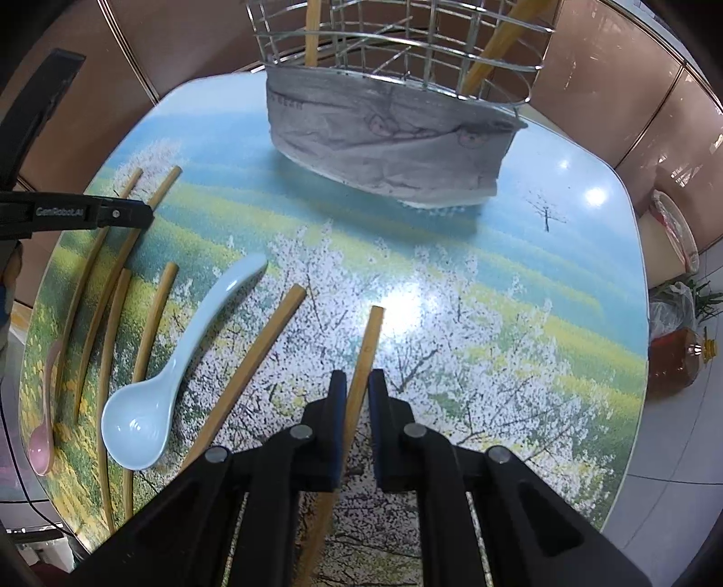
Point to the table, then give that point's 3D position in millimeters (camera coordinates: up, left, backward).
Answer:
[497,316], at (-6, -67, -121)

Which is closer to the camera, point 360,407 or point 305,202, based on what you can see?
point 360,407

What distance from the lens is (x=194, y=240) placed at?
0.469 feet

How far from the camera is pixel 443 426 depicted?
10.8cm

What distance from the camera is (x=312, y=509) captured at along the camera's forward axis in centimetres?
9.7

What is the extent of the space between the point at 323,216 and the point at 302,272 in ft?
0.111

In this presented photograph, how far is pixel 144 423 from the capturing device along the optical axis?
0.322 feet

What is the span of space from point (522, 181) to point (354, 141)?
0.384 feet

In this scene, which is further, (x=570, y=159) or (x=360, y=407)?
(x=570, y=159)

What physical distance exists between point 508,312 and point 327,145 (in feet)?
0.387

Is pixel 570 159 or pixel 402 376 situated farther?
pixel 570 159

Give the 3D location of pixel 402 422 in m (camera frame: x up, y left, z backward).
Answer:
(-0.040, -0.015, -0.087)

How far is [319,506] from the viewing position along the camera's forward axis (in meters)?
0.097

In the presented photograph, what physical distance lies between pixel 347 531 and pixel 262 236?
153 millimetres

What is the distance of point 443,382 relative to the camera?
11.4 centimetres

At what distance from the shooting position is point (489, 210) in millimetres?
140

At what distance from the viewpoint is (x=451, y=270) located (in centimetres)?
12.9

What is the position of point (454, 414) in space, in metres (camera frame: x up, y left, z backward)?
(-0.048, -0.042, -0.109)
